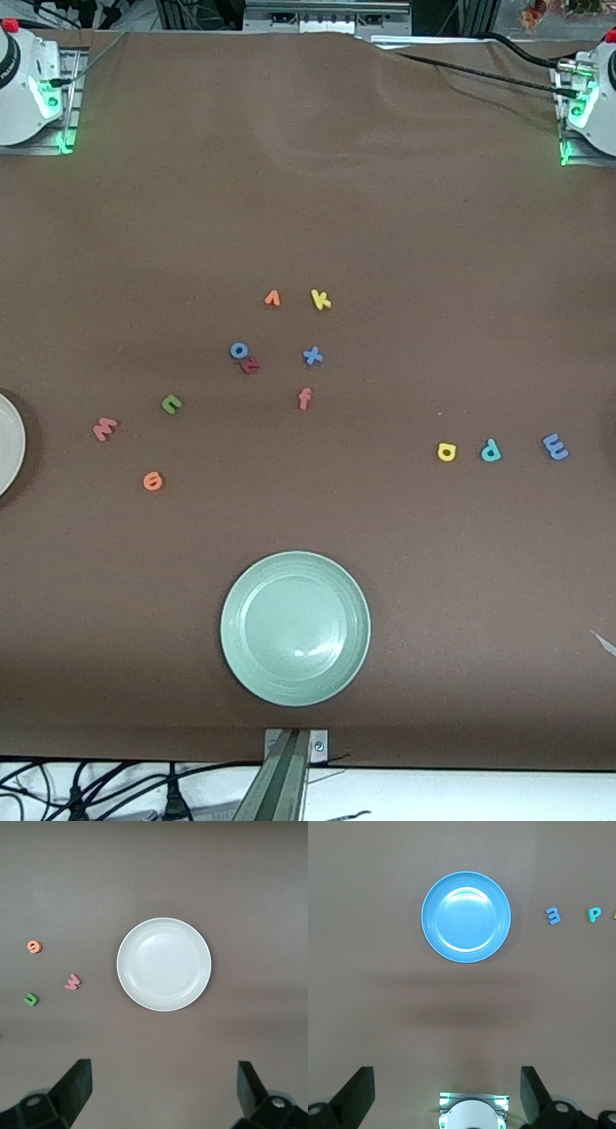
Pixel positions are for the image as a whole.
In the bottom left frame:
The gripper should point straight at the beige plate at pixel x=164, y=964. How far must it move in each in-plane direction? Left: 1.0 inches / up: 1.6 inches.
How far ahead of your fingertips is the beige plate at pixel x=164, y=964, counting only the way the gripper faces? ~15.2 inches.
